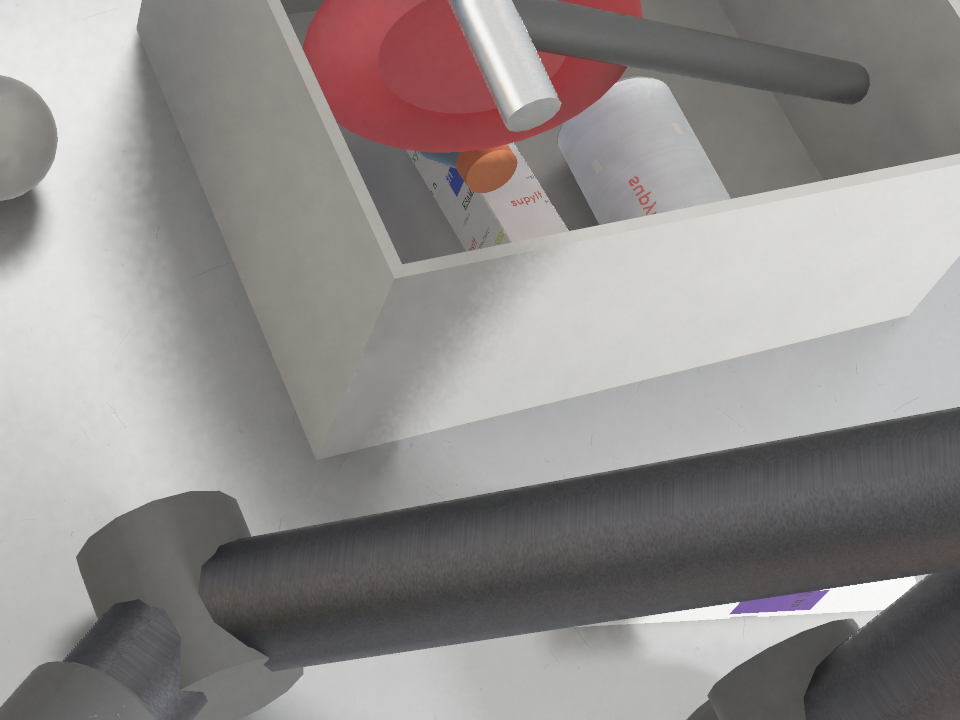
[request] In the actual world, the surface at 818,285 is how far from the surface at 268,527?
1. 231 millimeters
2. 340 millimeters
3. 157 millimeters
4. 107 millimeters
[reply] 2.
[request] Please compute the straight-line distance between the surface at 901,234 and the surface at 8,173.
1. 485 millimeters
2. 811 millimeters
3. 290 millimeters
4. 173 millimeters
[reply] 1.
[request] Give me the range from the camera to the surface at 613,155.
1. 712 millimeters
2. 1066 millimeters
3. 1595 millimeters
4. 2386 millimeters
[reply] 2.
